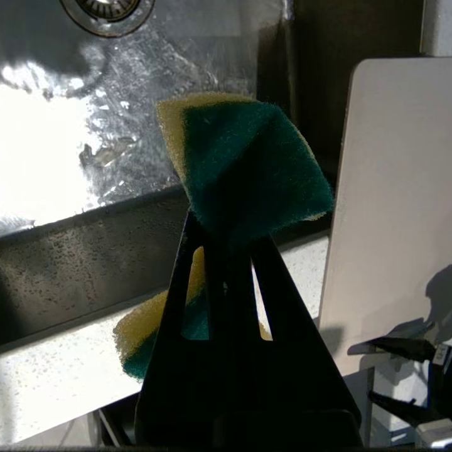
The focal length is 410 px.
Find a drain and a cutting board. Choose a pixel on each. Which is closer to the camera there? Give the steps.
Drain: pixel (112, 24), depth ≈ 47.9 cm
Cutting board: pixel (435, 107), depth ≈ 40.1 cm
Compare the depths: 40.1 < 47.9
Answer: cutting board
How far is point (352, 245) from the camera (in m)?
0.439
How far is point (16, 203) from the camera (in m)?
0.506
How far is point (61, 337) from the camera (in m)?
0.357
